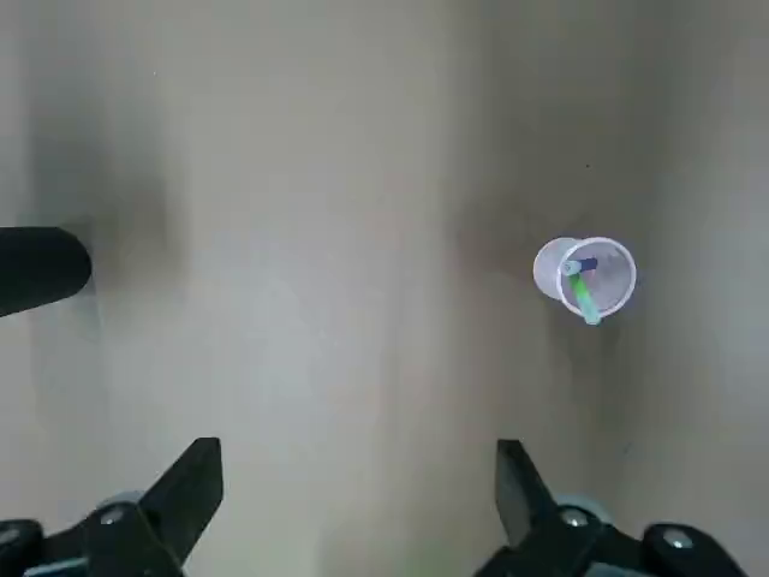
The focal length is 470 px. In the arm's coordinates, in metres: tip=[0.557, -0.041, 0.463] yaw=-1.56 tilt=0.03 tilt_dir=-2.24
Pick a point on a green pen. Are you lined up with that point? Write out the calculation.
Green pen: pixel (584, 301)
Where the gripper would land: (379, 283)
Offset right in the picture: about 0.234 m
Offset up in the picture: about -0.011 m
Picture right, in the arm's axes = (cos(yaw), sin(yaw)) = (cos(-1.56), sin(-1.56)) = (0.011, -1.000)
Picture up, in the arm's axes = (-sin(yaw), cos(yaw)) = (1.000, 0.011)
Move = offset right * picture right + offset up * picture up = 0.234 * (0.011, -1.000) + (-0.011) * (1.000, 0.011) = (-0.008, -0.234) m
Goal = tip + move = (0.557, -0.041) + (-0.008, -0.234) = (0.549, -0.275) m
Distance to move = sqrt((-0.008)^2 + (-0.234)^2) = 0.234 m
Lined up (within 0.02 m)? 0.234 >= 0.02, so no
